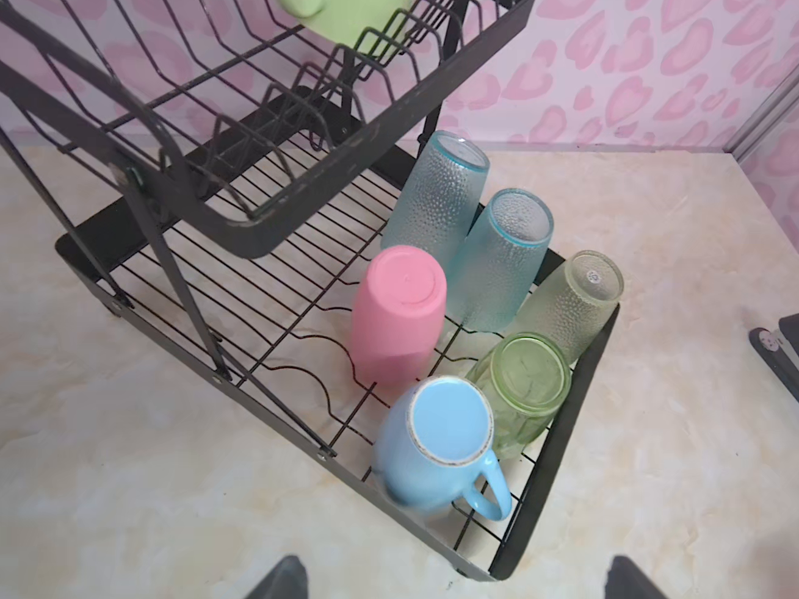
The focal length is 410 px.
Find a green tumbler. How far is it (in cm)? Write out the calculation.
Location: (518, 375)
Opposite edges: (483, 358), (548, 423)
Apparent size = √((548 − 483)² + (423 − 358)²) = 92 px
Physical size ≈ 6.6 cm
Distance = focal length × physical size ÷ apparent size = 410 × 6.6 ÷ 92 = 29.4 cm
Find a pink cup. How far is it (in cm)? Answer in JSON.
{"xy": [400, 302], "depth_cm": 28.7}
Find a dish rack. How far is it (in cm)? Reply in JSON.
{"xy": [229, 248], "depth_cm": 15.2}
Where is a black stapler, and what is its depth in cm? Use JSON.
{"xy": [795, 350], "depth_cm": 50.6}
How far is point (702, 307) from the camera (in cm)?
54.9
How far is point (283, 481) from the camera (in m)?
0.339
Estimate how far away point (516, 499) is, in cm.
37.4
